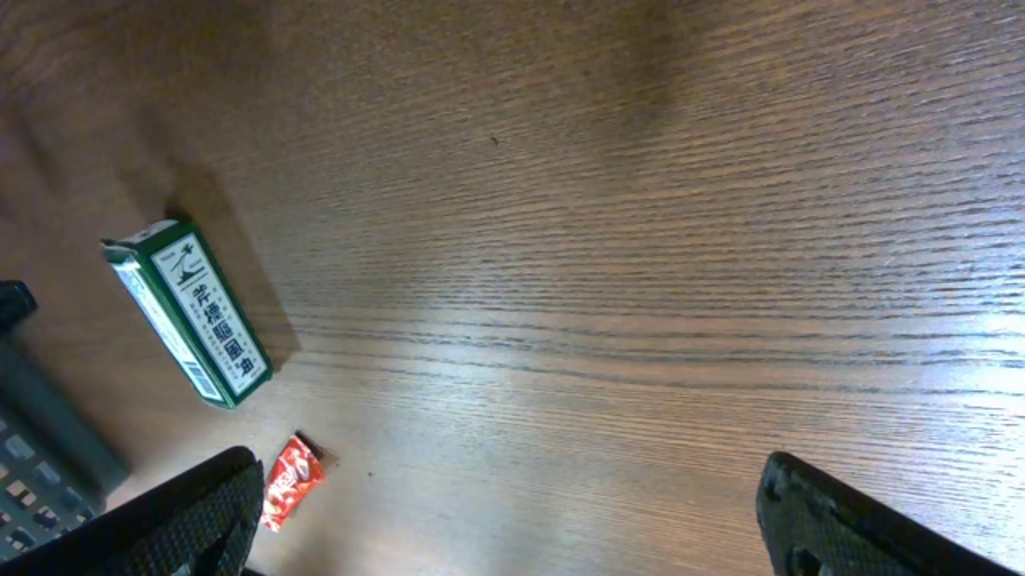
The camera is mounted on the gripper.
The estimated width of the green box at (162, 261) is 3.9 cm.
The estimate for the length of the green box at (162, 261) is 9.8 cm.
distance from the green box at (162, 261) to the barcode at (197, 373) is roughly 6.4 cm
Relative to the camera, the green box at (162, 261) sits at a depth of 23.6 cm.
